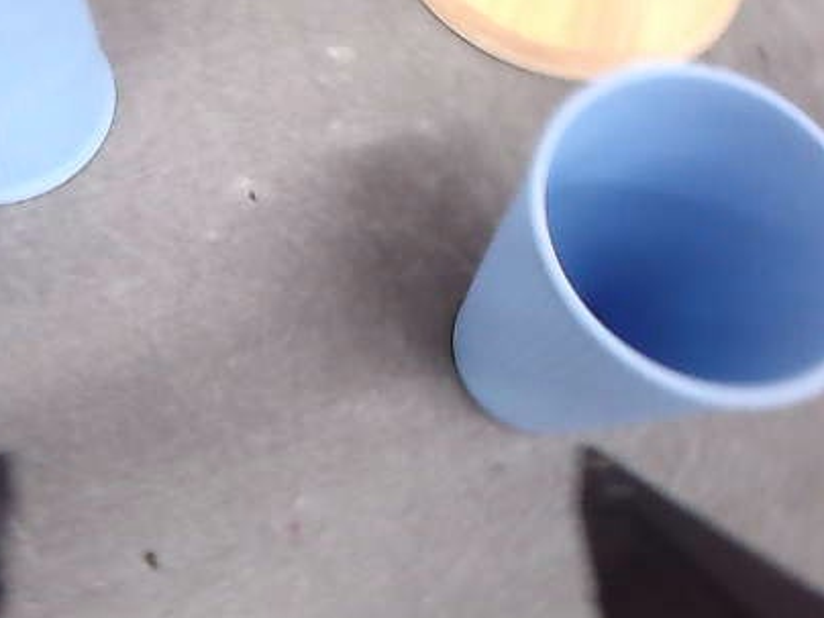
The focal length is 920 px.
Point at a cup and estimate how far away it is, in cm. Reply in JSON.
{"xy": [682, 264], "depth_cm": 27.9}
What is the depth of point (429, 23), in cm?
36.1
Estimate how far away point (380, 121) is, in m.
0.341
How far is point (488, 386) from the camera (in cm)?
28.5
